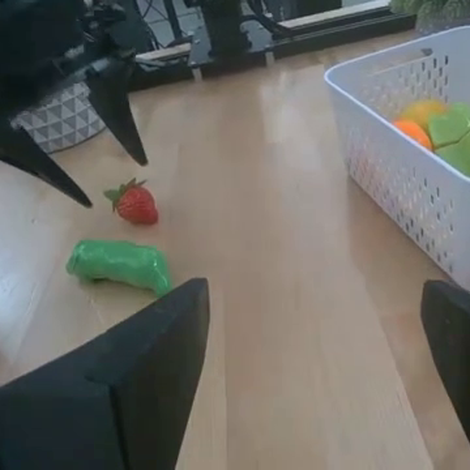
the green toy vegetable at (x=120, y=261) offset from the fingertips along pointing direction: 6.8 in
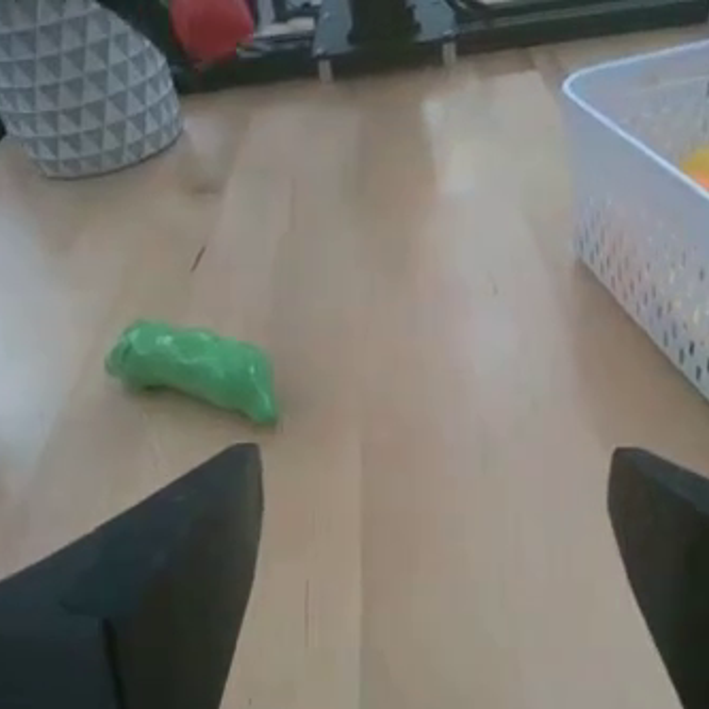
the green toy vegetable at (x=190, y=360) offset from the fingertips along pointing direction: 7.3 in
